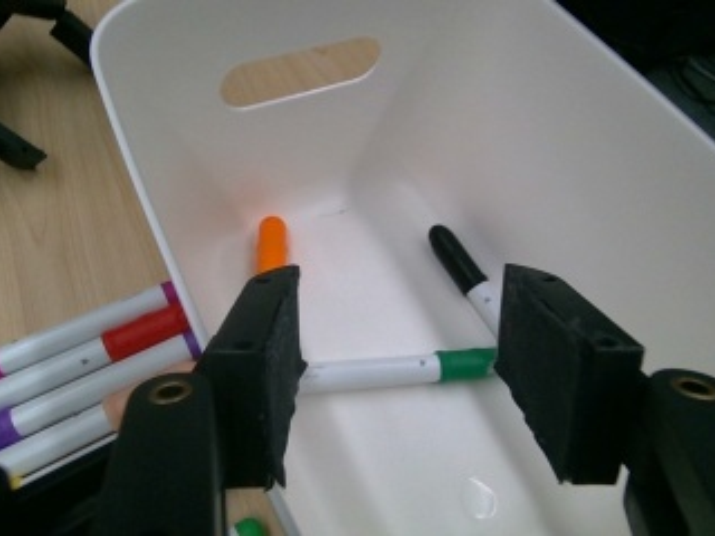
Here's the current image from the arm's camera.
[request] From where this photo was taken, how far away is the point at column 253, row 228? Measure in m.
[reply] 0.295 m.
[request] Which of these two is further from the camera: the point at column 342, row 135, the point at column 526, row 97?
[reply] The point at column 342, row 135.
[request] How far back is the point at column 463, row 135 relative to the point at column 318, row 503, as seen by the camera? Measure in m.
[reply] 0.041 m.
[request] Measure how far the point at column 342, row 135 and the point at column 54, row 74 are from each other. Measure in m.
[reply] 0.225 m.
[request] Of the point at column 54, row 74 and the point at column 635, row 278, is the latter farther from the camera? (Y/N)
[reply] N.
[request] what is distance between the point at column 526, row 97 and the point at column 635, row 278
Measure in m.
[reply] 0.097 m.
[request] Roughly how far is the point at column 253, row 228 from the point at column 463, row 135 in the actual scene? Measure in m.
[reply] 0.134 m.
